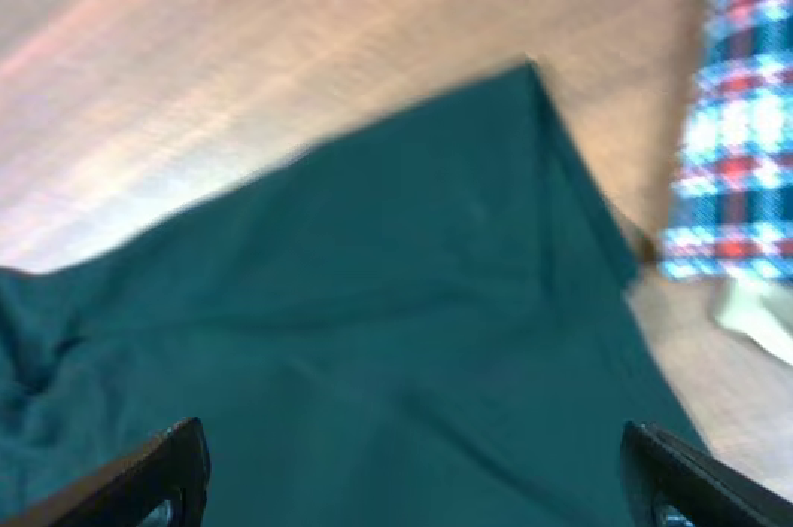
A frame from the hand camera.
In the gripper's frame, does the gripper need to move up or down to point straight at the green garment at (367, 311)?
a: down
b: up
a
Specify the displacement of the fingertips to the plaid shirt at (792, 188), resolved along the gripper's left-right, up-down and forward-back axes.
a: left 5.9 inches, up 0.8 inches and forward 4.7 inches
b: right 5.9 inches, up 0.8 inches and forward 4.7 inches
b
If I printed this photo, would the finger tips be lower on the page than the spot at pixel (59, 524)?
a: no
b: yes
a
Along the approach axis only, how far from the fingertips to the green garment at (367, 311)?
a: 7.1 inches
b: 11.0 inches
a
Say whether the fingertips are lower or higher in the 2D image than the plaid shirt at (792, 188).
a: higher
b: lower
b
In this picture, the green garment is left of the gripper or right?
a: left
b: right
a
